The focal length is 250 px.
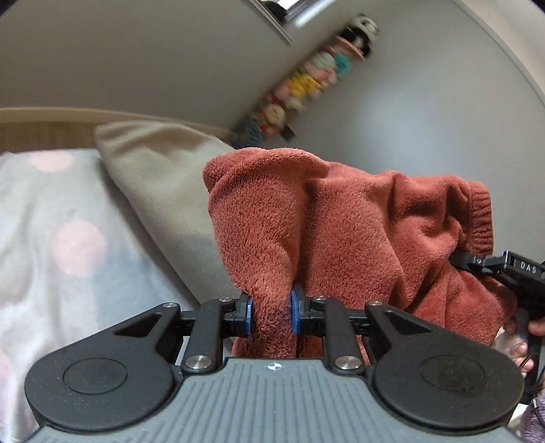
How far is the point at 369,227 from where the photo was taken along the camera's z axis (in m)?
0.14

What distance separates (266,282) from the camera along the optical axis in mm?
127

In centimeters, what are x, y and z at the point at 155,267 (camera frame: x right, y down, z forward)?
(-13.6, 4.5, 27.4)

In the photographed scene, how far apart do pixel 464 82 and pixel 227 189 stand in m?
2.05

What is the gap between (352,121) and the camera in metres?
1.65

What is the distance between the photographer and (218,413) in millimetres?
43

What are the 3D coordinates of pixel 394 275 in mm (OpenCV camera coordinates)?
(72, 28, 137)

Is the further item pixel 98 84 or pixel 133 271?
pixel 98 84

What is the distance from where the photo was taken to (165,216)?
0.772 ft

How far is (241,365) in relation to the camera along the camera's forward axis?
0.200ft

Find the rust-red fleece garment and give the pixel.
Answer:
(341, 218)

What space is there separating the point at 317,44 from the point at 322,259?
1.84m

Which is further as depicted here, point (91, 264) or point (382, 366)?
point (91, 264)

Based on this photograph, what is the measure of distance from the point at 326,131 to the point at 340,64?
20.26 inches

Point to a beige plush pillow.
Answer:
(160, 177)

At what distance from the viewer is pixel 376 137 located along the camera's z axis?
1.61 meters

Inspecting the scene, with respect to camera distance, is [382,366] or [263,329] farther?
[263,329]

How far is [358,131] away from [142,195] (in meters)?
1.72

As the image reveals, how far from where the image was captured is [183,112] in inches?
52.18
